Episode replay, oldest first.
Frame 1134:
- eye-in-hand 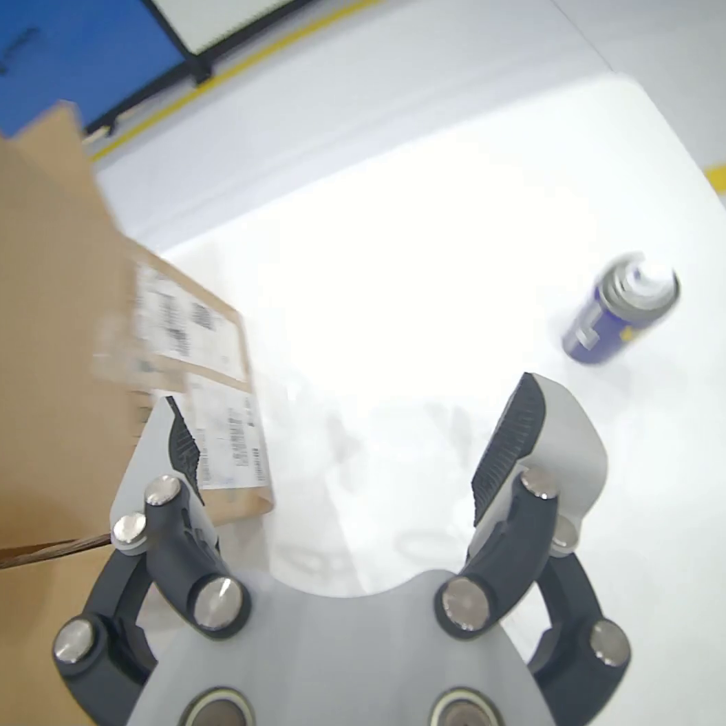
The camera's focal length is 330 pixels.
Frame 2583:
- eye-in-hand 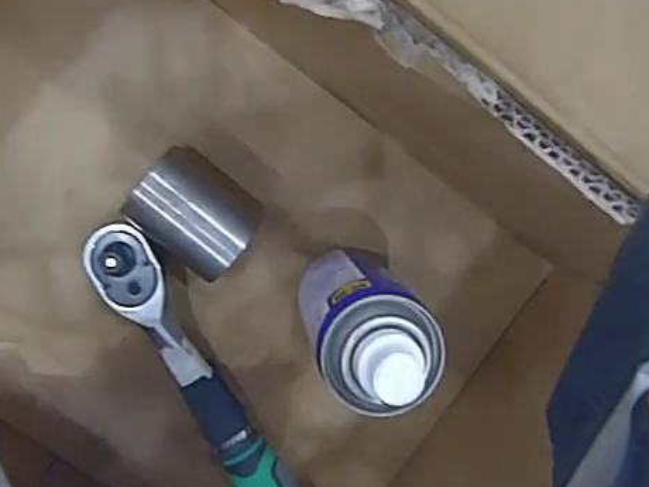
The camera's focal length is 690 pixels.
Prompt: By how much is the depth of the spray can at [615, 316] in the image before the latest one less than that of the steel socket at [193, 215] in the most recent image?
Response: 82 mm

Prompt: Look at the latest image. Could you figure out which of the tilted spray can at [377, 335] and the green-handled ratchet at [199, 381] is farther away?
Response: The green-handled ratchet

